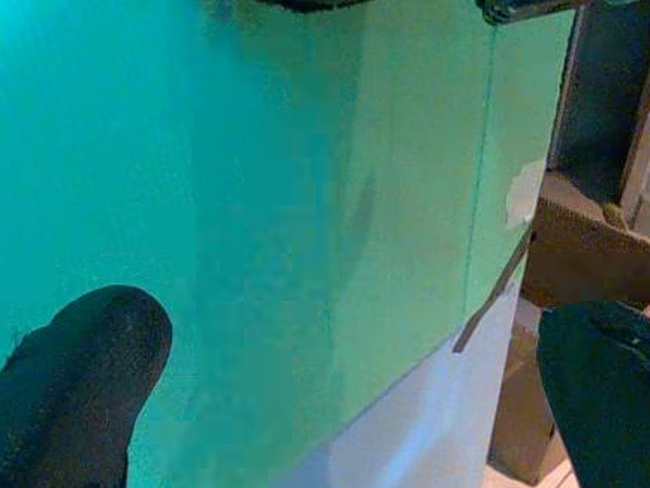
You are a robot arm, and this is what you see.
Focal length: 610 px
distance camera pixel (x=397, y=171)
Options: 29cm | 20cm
29cm
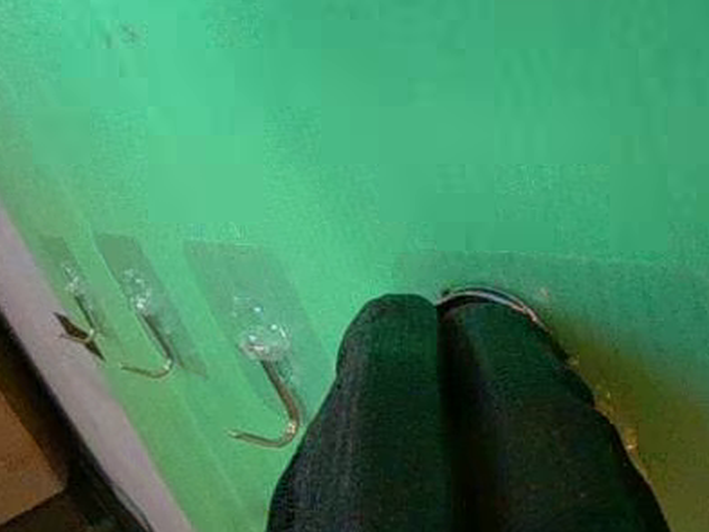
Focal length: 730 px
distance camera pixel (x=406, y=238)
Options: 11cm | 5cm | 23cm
11cm
